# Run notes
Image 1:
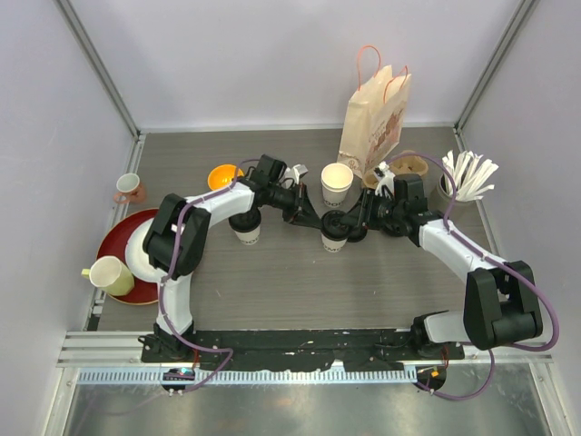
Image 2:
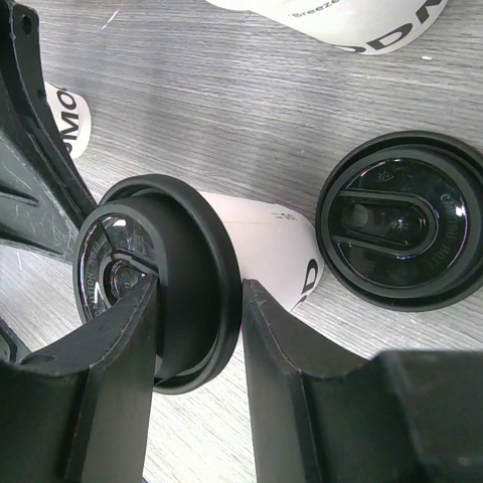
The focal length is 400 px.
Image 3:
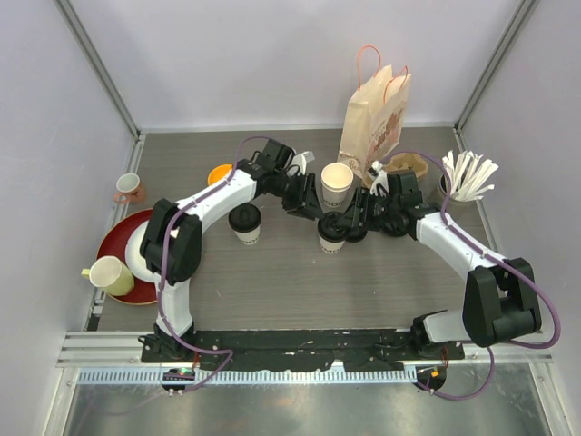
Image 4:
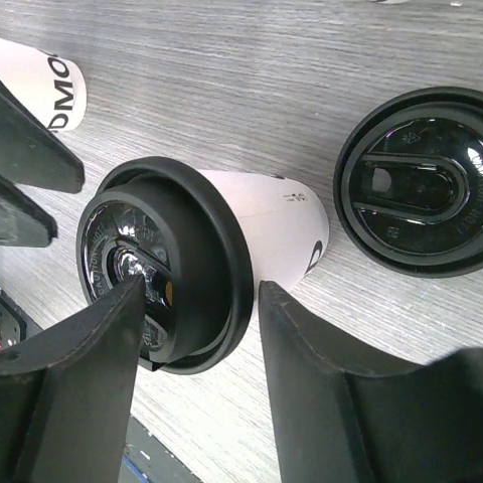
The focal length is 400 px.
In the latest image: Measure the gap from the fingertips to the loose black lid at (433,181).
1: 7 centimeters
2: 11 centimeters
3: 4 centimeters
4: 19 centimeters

2

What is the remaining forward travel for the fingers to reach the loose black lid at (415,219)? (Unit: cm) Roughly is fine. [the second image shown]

4 centimeters

